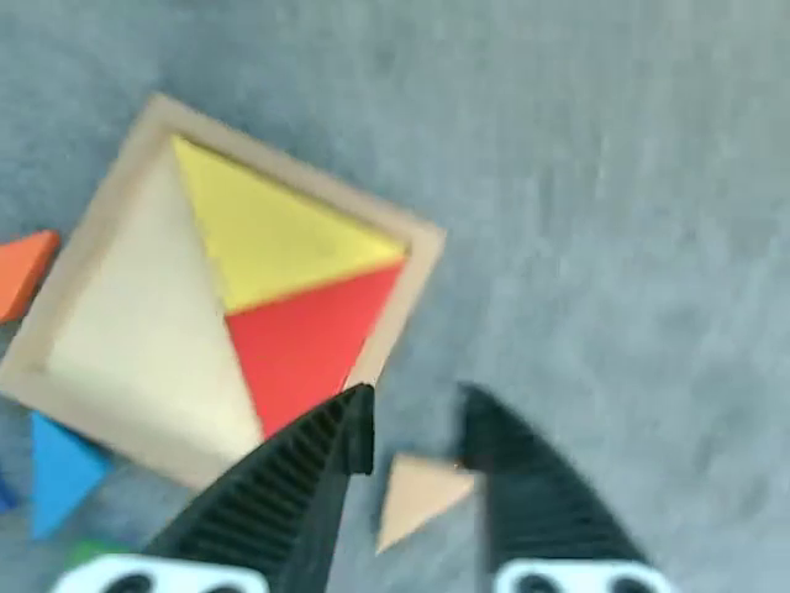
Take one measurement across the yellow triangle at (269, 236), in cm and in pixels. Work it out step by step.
Actual size ≈ 4.8 cm
Edges: (234, 310), (291, 191)
Size in pixels = √((291 − 234)² + (310 − 191)²) = 132 px
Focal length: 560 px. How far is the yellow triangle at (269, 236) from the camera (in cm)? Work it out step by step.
Depth = focal length × actual size / size in pixels = 560 × 4.8 / 132 = 20.4 cm
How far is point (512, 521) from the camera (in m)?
0.09
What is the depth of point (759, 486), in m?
0.21
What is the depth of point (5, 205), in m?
0.21
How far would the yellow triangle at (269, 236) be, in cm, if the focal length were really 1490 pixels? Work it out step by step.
Depth = focal length × actual size / size in pixels = 1490 × 4.8 / 132 = 54.2 cm
